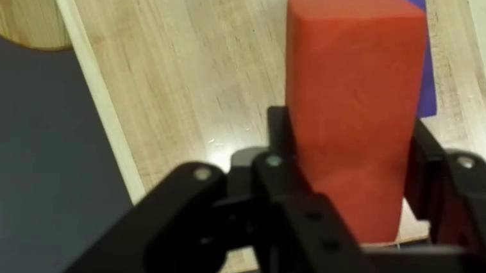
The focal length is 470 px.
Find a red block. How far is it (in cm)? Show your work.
Position in the image: (356, 74)
Endpoints: (290, 116), (415, 118)
Size in the image = sqrt((415 - 290)**2 + (118 - 116)**2) = 125 px
True size ~ 3.7 cm
Distance from the camera = focal length * true size / size in the image = 470 * 3.7 / 125 = 13.9 cm
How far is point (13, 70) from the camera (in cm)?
164.6
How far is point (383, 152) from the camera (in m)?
0.14
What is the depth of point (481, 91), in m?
0.41
